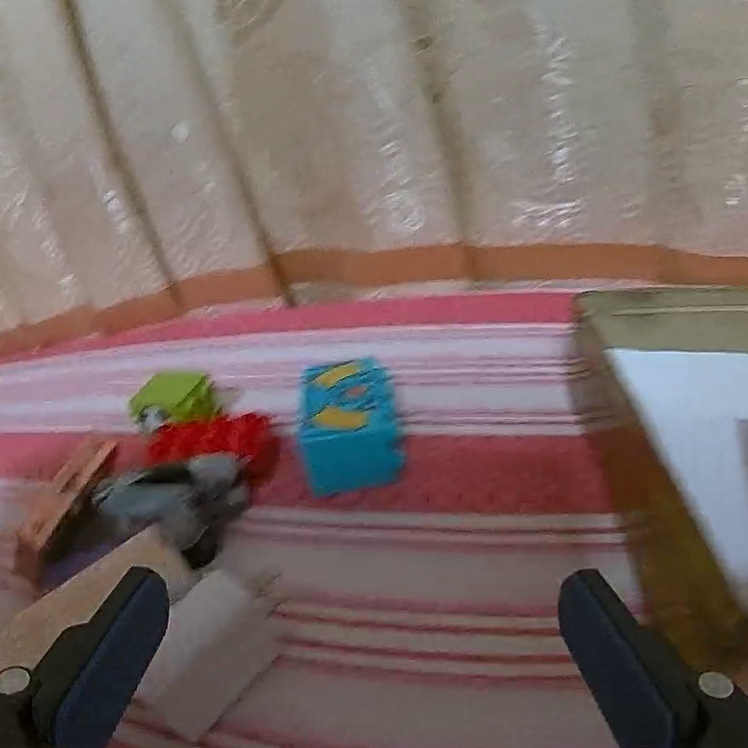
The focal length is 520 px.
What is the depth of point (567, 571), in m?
0.17
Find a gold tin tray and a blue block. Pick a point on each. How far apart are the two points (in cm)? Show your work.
Gold tin tray: pixel (694, 606), depth ≈ 11.4 cm
Blue block: pixel (347, 416), depth ≈ 22.2 cm
Difference in the image plane ≈ 11.0 cm
Depth difference = 22.2 - 11.4 = 10.8 cm
Straight-line distance = √(difference in the image plane² + depth difference²) = √(11.0² + 10.8²) = 15.4 cm
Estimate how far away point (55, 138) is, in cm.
31.8
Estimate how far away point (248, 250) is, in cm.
38.5
